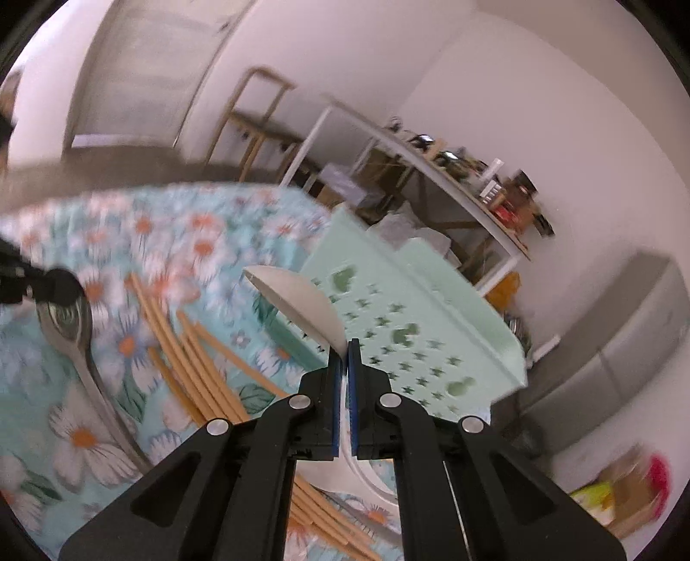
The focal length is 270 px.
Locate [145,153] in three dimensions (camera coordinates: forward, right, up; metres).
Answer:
(1.122, -1.179, 0.791)

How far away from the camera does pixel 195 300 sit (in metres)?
0.207

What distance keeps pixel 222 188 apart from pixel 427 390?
0.392m

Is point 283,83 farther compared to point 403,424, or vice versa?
point 283,83

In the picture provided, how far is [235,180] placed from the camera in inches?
58.34

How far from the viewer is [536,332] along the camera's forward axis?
1.747 metres

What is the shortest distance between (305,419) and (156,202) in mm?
304

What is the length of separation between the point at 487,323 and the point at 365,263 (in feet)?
0.414

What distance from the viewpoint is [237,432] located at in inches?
2.57

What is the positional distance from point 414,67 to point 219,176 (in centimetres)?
202.9

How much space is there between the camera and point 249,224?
0.318 metres

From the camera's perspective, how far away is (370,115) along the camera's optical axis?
2058 mm

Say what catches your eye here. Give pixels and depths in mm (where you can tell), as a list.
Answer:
- white ceramic spoon [298,307]
- mint perforated utensil holder [401,311]: 185 mm

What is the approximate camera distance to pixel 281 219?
0.372 metres

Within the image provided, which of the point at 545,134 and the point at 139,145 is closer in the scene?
the point at 139,145

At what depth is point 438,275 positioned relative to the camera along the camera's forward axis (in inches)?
8.70

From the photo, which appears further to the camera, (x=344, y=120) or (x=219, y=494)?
(x=344, y=120)

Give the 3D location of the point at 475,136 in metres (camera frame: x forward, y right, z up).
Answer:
(1.798, 1.140, 1.266)
